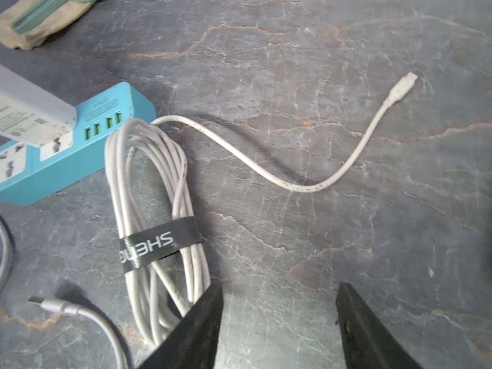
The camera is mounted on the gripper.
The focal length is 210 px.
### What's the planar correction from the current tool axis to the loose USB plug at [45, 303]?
Left: 19.7 cm, then down: 7.7 cm

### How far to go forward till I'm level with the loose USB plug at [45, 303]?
About 4.9 cm

